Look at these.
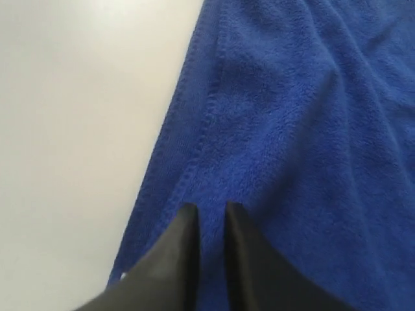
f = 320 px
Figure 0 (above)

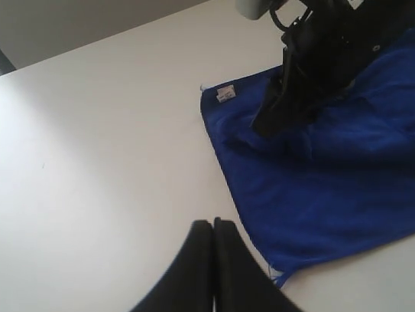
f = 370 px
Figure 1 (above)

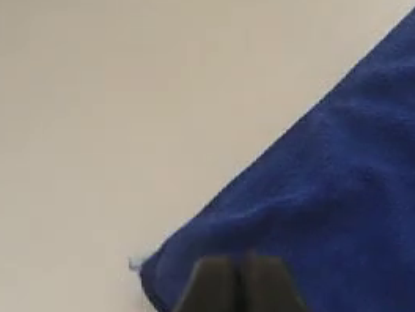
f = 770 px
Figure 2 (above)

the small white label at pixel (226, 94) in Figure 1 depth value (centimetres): 52
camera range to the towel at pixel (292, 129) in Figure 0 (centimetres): 19
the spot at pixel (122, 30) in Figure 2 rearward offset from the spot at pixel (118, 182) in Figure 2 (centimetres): 9
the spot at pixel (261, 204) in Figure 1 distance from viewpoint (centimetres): 40
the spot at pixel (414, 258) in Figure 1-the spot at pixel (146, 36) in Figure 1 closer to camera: spot at pixel (414, 258) in Figure 1
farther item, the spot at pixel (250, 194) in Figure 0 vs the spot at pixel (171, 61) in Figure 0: spot at pixel (171, 61) in Figure 0
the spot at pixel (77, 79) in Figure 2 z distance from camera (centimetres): 54
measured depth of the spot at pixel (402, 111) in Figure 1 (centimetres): 42
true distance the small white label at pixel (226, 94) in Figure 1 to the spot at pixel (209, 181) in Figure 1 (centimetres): 14
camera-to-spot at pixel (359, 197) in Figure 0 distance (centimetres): 19
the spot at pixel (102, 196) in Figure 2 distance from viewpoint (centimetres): 47
